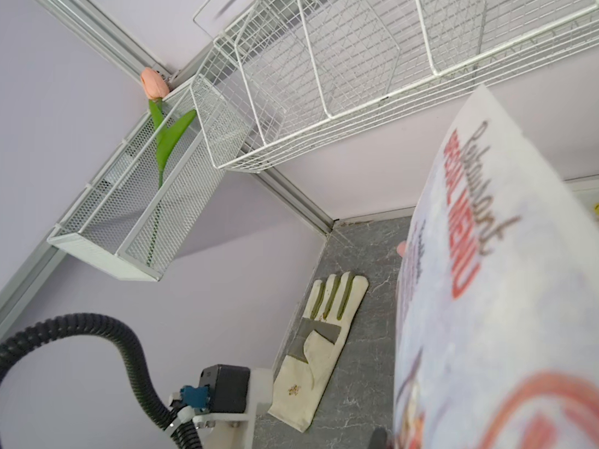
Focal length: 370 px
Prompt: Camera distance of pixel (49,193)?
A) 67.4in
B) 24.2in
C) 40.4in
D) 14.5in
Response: B

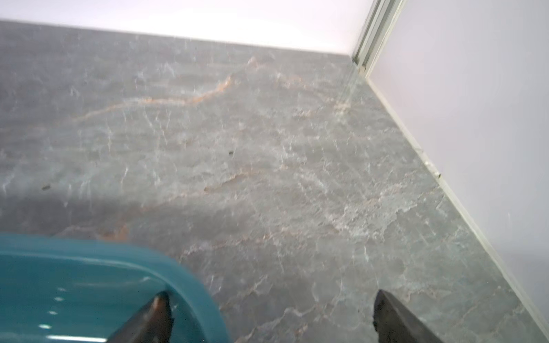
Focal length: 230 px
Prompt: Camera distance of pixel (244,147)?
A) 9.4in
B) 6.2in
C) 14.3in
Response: A

